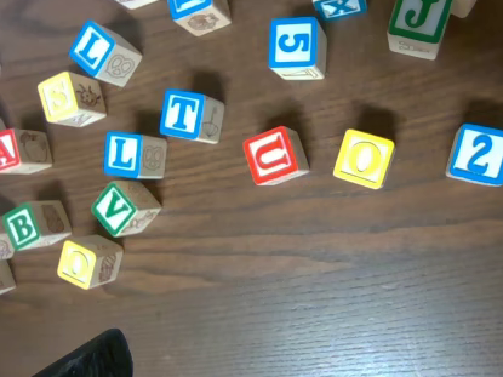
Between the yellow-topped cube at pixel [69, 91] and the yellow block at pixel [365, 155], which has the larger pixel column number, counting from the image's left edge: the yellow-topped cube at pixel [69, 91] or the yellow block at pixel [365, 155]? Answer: the yellow block
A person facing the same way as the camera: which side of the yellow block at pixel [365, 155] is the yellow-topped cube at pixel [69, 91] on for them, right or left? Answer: left
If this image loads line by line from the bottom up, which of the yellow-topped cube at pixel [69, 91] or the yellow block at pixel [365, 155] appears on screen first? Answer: the yellow block
